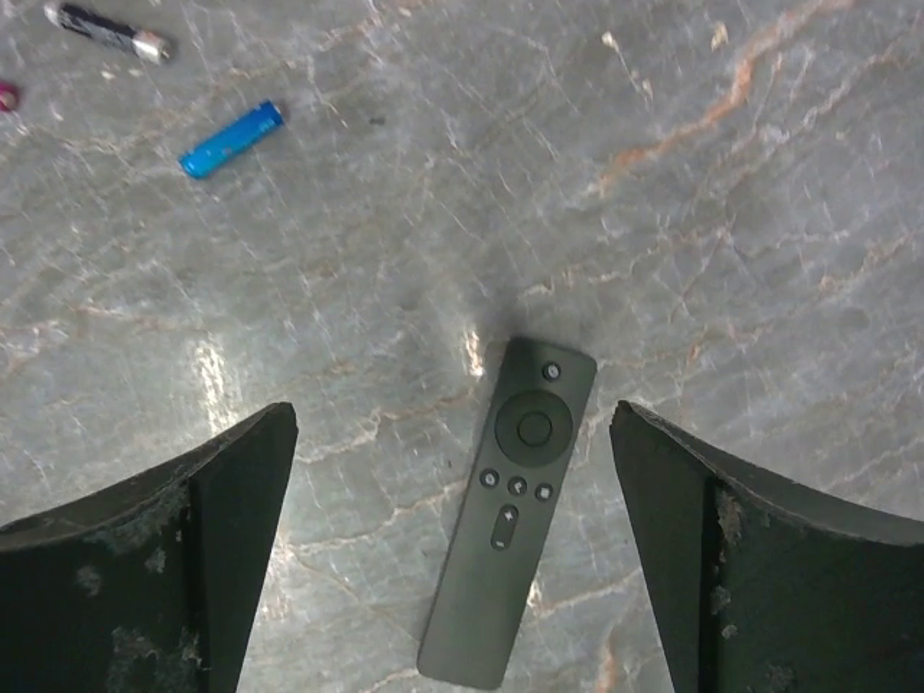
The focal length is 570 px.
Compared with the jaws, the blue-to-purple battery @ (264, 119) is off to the left.
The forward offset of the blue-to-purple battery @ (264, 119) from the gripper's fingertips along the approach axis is 5 in.
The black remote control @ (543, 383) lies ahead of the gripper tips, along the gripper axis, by 2 in.
